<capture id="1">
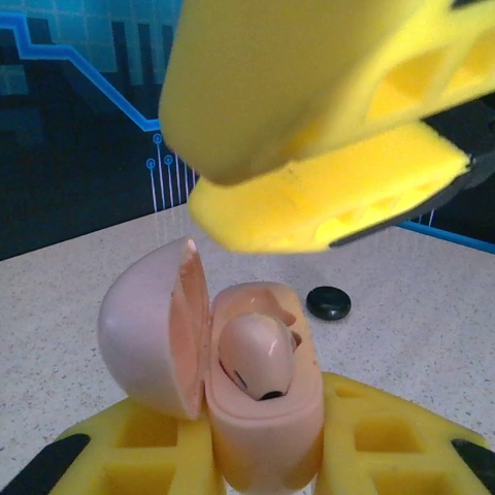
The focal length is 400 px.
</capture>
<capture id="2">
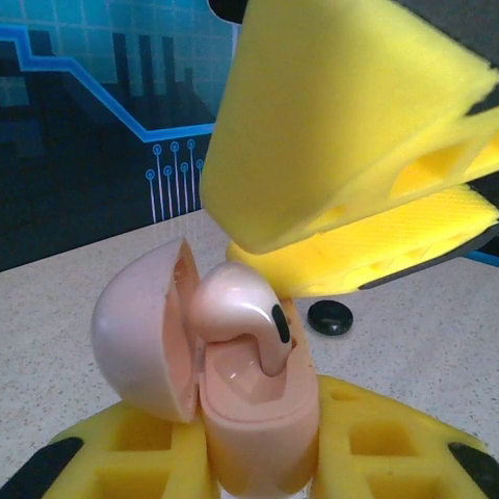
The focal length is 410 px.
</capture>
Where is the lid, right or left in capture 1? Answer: Left
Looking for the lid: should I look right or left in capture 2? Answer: Left
